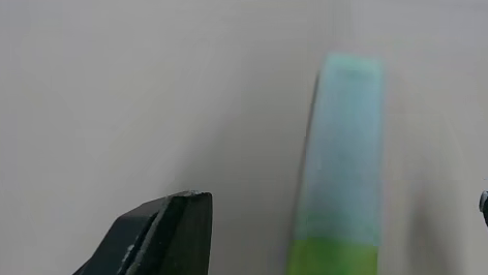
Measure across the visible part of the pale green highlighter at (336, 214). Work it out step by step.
True size ≈ 2.6 cm
Endpoints: (297, 213), (380, 217)
Apparent size = sqrt((380 - 297)^2 + (217 - 213)^2) = 83 px
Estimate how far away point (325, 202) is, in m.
0.130
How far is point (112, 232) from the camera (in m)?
0.068
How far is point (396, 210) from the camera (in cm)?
13.2
